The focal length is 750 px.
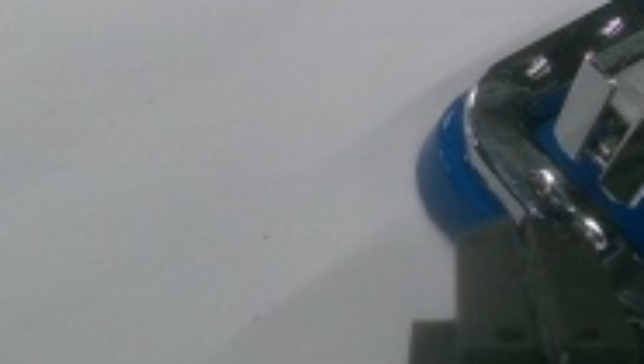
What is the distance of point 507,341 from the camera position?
0.234ft

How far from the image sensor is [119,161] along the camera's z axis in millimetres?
125

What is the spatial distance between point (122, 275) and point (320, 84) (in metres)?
0.046

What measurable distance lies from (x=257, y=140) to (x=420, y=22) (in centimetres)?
4.0

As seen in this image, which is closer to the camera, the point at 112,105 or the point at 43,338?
the point at 43,338

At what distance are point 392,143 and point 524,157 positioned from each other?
28mm

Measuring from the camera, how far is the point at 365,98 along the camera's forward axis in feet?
0.435

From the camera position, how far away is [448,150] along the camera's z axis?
11.6 centimetres

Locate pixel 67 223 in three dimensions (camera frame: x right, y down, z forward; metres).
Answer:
(-0.037, 0.006, 0.119)

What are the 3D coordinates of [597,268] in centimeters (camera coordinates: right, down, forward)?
(3.0, 0.9, 7.8)

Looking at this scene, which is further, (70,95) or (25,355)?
(70,95)

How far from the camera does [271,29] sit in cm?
14.0

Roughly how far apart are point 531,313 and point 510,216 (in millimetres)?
33

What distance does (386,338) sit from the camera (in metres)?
0.108

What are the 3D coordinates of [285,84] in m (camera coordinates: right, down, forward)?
(-0.006, -0.016, 0.134)

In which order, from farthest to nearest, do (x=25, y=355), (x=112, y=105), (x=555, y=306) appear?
(x=112, y=105)
(x=25, y=355)
(x=555, y=306)

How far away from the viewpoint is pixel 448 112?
0.394 feet

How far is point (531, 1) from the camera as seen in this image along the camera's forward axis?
14.7 cm

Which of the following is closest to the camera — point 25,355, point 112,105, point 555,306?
point 555,306

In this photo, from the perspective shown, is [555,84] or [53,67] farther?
[53,67]

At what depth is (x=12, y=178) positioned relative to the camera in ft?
0.403

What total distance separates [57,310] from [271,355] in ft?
0.100
